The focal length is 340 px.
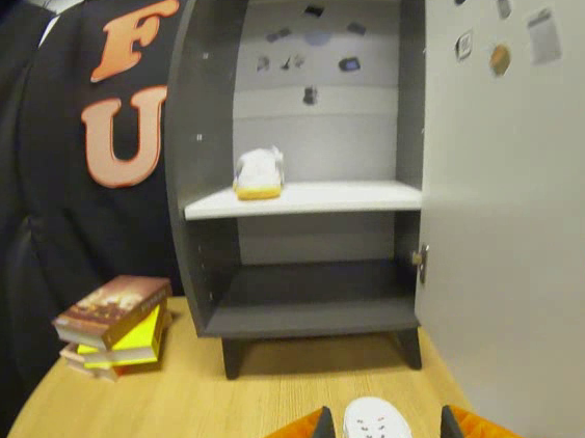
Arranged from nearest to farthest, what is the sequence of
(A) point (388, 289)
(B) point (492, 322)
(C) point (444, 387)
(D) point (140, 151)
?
(B) point (492, 322), (C) point (444, 387), (A) point (388, 289), (D) point (140, 151)

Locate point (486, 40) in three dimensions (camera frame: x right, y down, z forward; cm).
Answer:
(14.8, -19.0, 22.5)

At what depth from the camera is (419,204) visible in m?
0.419

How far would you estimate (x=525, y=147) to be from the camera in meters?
0.193

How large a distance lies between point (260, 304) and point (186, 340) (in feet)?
0.728

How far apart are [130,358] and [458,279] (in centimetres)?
54.4

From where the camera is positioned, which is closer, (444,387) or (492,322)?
(492,322)

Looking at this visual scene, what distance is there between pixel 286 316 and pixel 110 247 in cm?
57.7

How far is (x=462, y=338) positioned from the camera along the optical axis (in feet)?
0.957

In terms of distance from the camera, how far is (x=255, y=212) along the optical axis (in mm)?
428

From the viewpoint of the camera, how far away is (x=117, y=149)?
2.397 ft

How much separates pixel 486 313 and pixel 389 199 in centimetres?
22.0

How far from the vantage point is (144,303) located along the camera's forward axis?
0.606m

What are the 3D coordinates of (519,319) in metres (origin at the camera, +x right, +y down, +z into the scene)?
(0.162, 0.081, 0.197)

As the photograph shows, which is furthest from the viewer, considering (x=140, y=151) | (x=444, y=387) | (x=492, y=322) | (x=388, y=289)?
(x=140, y=151)

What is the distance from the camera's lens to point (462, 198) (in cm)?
29.9

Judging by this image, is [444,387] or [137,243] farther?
[137,243]

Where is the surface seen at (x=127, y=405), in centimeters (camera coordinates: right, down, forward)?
(-30.4, 32.0, 43.6)

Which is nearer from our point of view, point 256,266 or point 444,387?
point 444,387

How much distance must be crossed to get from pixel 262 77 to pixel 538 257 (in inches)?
25.58

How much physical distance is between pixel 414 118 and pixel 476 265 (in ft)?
1.133

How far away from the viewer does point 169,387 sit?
47.9 centimetres

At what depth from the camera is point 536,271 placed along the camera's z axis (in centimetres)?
18.1
